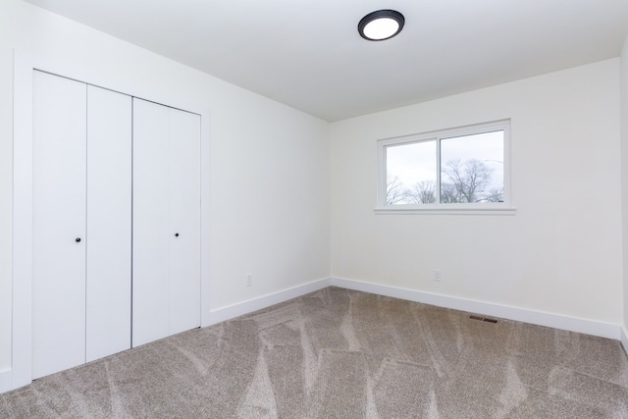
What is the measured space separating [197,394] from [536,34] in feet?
10.7

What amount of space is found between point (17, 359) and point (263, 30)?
2.61m

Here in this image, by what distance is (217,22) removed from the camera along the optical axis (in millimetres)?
2158

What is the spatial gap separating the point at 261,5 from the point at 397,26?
900 millimetres

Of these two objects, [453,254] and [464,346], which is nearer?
[464,346]

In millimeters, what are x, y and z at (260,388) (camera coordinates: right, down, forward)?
(-321, 1072, 1914)

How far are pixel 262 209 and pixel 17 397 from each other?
7.58 ft

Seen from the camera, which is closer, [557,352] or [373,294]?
[557,352]

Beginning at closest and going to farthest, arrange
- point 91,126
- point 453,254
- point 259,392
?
1. point 259,392
2. point 91,126
3. point 453,254

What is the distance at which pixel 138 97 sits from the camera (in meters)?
2.50

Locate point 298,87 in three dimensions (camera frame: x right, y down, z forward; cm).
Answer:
(-16, -125, 328)

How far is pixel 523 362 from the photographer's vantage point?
2221 millimetres

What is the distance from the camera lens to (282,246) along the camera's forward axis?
12.4ft

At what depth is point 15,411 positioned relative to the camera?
1.70 metres

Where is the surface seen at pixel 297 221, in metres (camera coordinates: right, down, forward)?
(-0.20, 0.15, 4.00)

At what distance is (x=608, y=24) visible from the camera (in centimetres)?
215

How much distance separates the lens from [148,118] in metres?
2.58

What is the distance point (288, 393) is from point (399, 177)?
2.90m

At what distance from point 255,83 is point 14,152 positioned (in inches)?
78.1

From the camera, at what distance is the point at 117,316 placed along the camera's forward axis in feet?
7.84

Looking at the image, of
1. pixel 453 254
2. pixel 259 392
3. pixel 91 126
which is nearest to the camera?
pixel 259 392

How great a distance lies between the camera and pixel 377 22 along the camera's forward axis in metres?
2.09

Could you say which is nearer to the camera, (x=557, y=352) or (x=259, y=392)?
(x=259, y=392)
